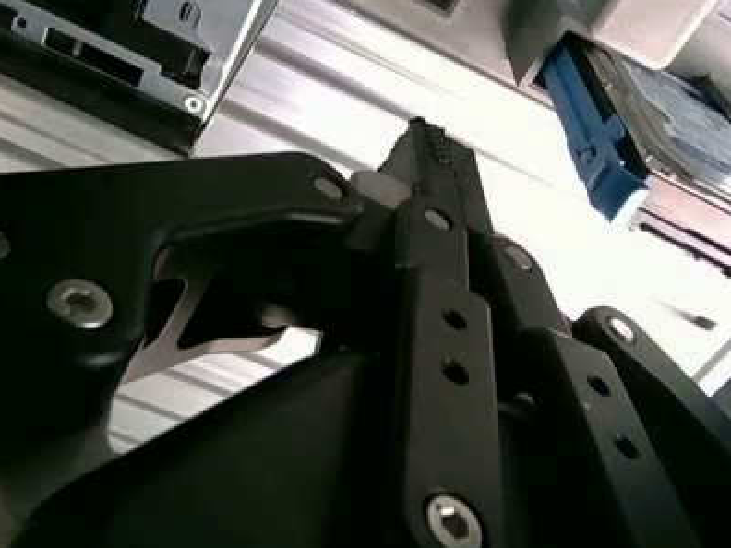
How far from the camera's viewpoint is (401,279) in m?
0.099

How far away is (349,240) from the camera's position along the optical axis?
11.2cm

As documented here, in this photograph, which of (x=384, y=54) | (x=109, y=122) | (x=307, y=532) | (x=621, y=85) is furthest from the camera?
(x=384, y=54)

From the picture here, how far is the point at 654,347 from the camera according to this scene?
11.5 centimetres

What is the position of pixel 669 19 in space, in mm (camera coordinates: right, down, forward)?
(87, -73, 201)

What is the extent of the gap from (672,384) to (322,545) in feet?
0.209

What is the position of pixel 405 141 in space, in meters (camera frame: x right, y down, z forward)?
(0.008, -0.028, 0.154)

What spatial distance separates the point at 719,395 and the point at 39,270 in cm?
177.5

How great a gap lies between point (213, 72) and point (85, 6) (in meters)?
0.040

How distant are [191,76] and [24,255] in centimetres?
13.2

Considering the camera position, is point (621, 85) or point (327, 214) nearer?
point (327, 214)

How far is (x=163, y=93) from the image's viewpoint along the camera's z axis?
19.9 centimetres

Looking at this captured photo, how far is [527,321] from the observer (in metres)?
0.107

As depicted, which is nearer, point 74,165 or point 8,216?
point 8,216

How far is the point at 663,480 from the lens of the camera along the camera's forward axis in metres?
0.081

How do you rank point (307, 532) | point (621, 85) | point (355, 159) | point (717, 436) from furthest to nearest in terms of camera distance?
point (355, 159)
point (621, 85)
point (717, 436)
point (307, 532)

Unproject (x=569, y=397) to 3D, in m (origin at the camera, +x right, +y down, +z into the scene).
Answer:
(0.025, 0.015, 0.089)

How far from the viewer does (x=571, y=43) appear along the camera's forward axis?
0.309 metres

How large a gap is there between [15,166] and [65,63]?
24.4cm

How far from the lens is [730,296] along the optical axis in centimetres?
43.7

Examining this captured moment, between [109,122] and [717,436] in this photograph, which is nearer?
[717,436]

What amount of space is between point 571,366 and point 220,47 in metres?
0.133

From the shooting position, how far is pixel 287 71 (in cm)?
36.7
